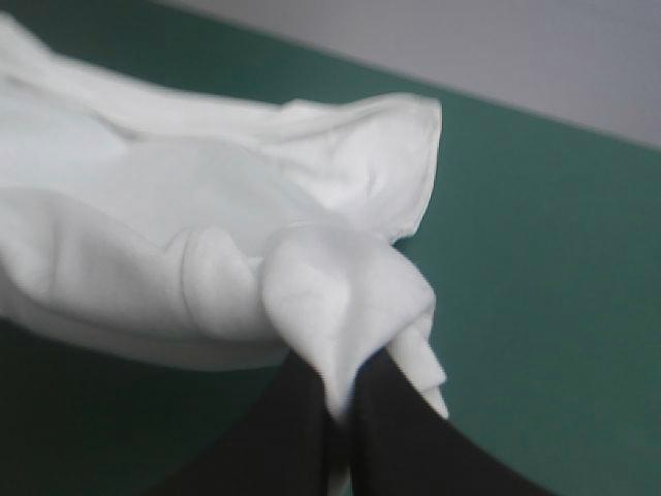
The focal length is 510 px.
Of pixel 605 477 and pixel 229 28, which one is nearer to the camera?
pixel 605 477

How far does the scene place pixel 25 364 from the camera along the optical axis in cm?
41.3

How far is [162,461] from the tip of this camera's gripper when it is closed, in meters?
0.336

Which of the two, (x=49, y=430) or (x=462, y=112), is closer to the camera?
(x=49, y=430)

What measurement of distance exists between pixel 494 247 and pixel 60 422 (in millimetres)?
436

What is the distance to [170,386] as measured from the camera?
42.3 centimetres

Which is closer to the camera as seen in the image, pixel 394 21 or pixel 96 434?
pixel 96 434

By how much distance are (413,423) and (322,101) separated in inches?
22.73

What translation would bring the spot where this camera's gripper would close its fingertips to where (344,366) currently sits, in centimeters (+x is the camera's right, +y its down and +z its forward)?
(0.2, -0.4, -2.1)

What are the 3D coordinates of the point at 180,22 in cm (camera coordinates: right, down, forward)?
(-19.0, -25.6, 65.3)

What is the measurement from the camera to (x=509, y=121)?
666 mm

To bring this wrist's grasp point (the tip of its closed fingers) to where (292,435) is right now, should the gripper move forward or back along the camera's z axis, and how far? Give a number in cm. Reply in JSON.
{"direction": "back", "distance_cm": 4.9}

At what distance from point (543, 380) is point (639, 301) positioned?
0.526ft

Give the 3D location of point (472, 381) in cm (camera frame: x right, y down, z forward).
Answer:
(13.2, 14.5, 47.2)

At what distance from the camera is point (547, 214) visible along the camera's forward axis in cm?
59.5

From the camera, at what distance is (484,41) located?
0.692m

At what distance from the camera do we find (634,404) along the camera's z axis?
1.608 feet

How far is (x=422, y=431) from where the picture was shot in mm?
75

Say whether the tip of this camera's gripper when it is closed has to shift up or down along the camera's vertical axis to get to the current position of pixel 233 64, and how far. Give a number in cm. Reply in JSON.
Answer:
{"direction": "up", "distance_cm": 22.8}

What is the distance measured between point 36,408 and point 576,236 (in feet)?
1.823

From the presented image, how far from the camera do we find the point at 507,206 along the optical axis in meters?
0.590

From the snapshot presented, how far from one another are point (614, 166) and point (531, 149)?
110 mm

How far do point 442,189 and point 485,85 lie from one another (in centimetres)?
20.4

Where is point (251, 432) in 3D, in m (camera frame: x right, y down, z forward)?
(-0.011, 0.030, 0.075)

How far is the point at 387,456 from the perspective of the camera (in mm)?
68
